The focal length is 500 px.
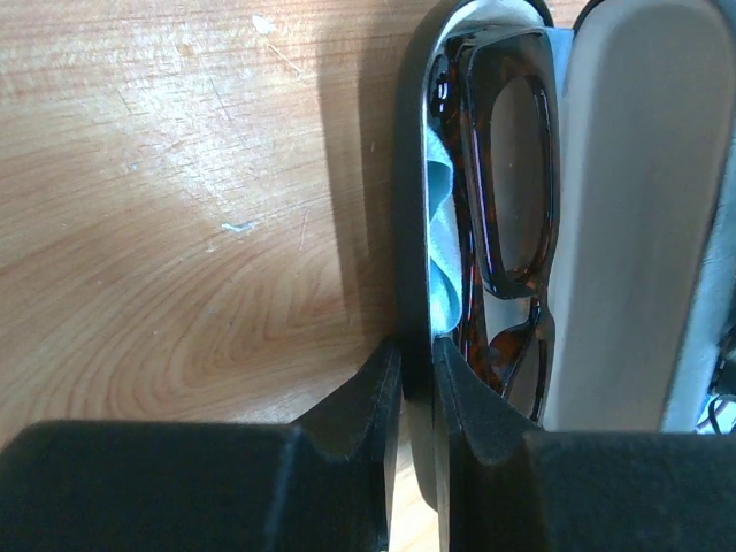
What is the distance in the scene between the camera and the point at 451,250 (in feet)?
0.423

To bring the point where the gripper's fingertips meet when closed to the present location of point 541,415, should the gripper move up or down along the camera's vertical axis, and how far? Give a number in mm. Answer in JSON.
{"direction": "down", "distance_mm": 25}

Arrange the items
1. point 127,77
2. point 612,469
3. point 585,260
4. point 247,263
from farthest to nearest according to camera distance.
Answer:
1. point 585,260
2. point 247,263
3. point 127,77
4. point 612,469

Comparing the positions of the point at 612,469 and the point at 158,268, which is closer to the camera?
the point at 612,469

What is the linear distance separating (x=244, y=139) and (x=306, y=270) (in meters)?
0.035

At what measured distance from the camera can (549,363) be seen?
0.148 meters

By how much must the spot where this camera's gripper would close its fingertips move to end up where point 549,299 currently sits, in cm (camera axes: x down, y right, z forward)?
(-1.3, 3.9, -0.5)

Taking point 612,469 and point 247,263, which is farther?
point 247,263

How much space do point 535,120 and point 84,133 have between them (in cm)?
10.1

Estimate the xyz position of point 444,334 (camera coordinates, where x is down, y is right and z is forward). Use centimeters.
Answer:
(1.6, 2.1, 13.3)

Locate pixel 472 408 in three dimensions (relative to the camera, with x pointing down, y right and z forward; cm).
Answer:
(2.4, 1.9, 8.7)

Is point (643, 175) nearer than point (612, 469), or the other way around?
point (612, 469)

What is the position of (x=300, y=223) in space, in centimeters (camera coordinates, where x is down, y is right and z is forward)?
(-1.2, -1.5, 11.8)

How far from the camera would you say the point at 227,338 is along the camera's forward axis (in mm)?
117

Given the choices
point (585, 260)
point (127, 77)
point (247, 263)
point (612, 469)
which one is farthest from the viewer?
point (585, 260)

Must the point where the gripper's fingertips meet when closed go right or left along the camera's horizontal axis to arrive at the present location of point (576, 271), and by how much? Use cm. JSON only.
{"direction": "right", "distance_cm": 4.5}

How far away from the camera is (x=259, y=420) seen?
0.430 feet

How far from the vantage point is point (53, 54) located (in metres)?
0.081

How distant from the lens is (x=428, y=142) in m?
0.120

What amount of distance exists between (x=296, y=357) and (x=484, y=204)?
64 mm

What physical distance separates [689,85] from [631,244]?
0.128ft

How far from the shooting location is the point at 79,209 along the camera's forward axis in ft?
0.297

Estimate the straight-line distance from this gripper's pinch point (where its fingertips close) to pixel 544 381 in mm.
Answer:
42

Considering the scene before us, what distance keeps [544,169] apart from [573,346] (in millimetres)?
53

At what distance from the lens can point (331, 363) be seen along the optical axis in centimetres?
14.0

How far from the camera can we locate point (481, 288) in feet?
0.445

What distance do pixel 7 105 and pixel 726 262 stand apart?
0.136 meters
